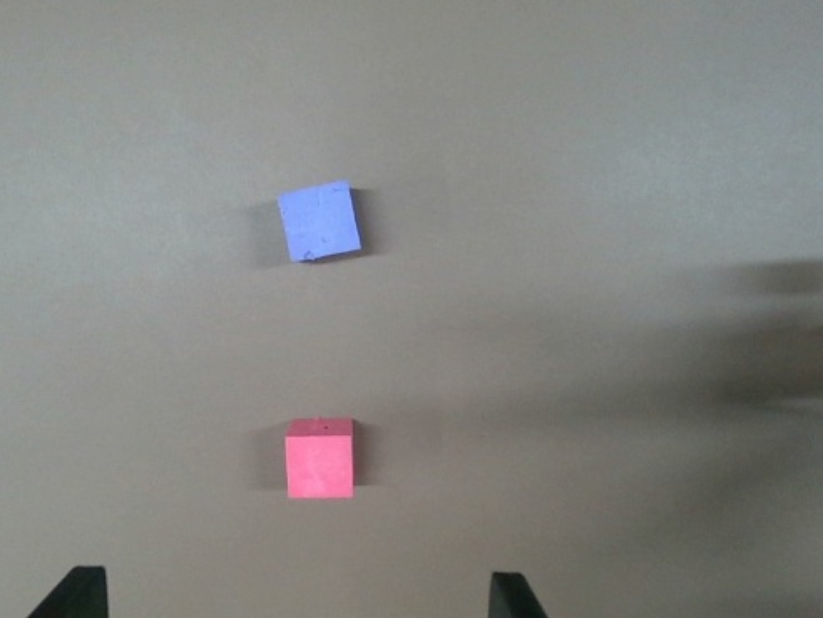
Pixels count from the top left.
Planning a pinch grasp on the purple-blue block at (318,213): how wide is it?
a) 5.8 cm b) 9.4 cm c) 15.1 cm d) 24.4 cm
a) 5.8 cm
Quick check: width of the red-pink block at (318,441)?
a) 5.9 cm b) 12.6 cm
a) 5.9 cm
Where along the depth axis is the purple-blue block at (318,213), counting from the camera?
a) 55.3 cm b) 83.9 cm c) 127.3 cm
a) 55.3 cm
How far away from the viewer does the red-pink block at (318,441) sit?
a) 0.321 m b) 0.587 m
b) 0.587 m
